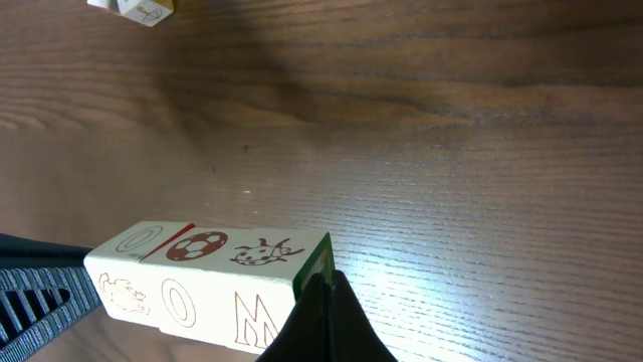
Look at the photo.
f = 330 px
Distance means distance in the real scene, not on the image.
### What is the distance between pixel [179, 108] and pixel [26, 299], measured point to point?
19.4cm

### I'd like to know the distance between pixel [583, 340] and pixel [49, 75].
52.4cm

### Let me know the depth of pixel [179, 108].
28.3cm

### Distance of pixel [232, 312] relative to pixel [407, 94]?
16.1cm

